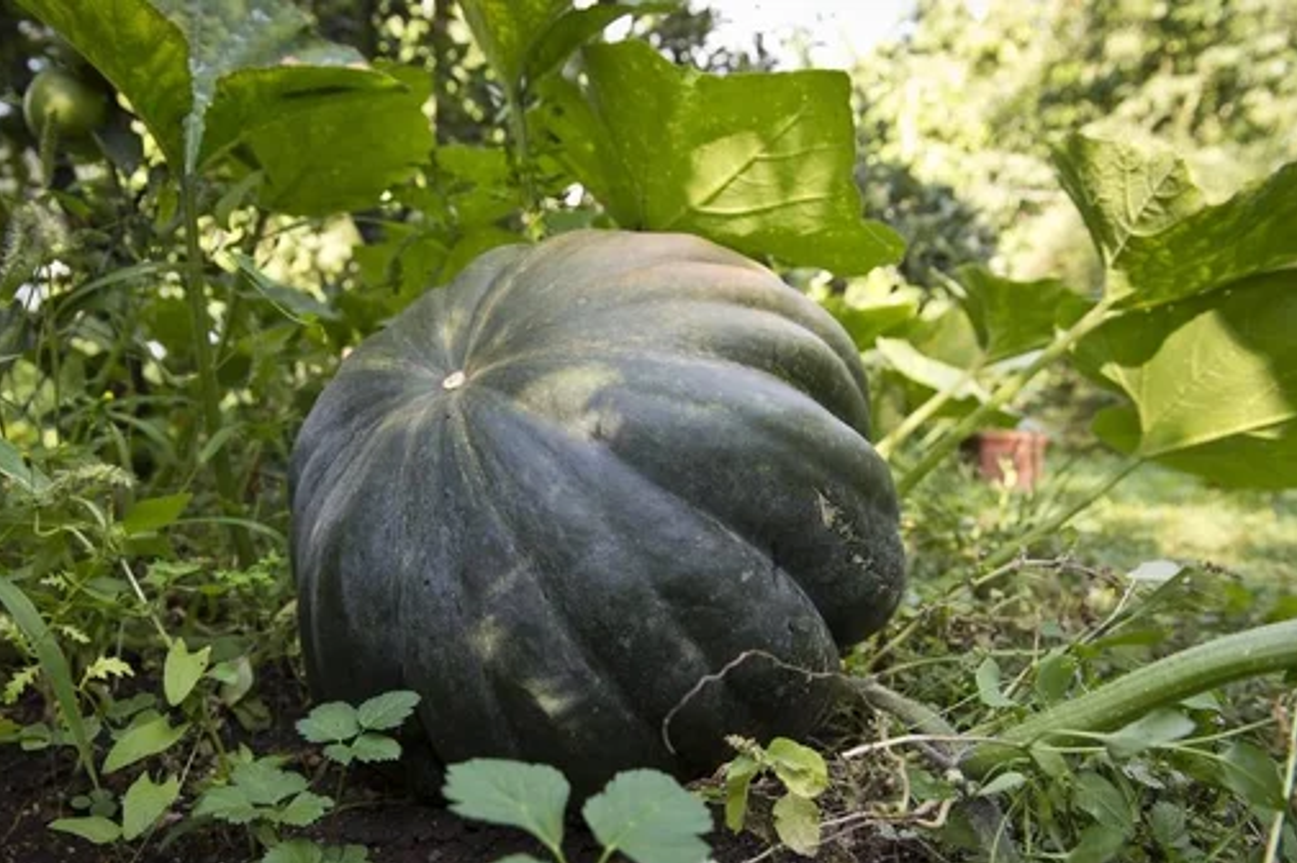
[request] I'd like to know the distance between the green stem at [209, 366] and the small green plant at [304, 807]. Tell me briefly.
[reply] About 40cm apart.
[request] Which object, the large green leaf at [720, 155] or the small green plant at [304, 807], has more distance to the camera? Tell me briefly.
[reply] The large green leaf sits farther back.
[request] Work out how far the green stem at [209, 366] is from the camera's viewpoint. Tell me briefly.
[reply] It's 110cm away.
